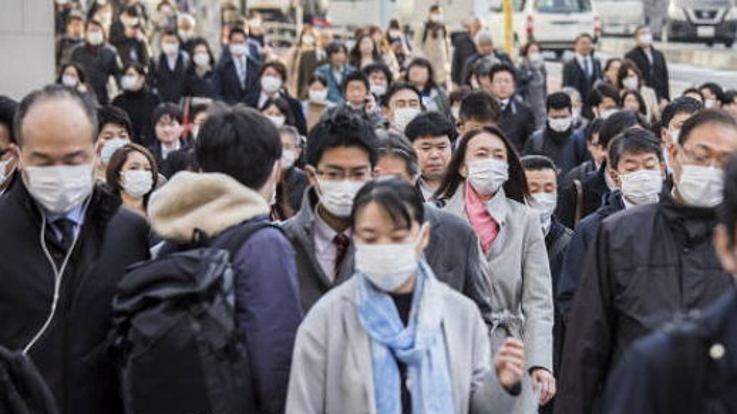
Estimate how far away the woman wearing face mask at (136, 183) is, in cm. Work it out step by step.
Edge pixels: (148, 149), (123, 205)
Physical size ≈ 32.4 cm
Size in pixels = sqrt((148 - 123)^2 + (205 - 149)^2) = 61 px
Focal length ≈ 2160 px
Depth = focal length * physical size / size in pixels = 2160 * 32.4 / 61 = 1147.3 cm
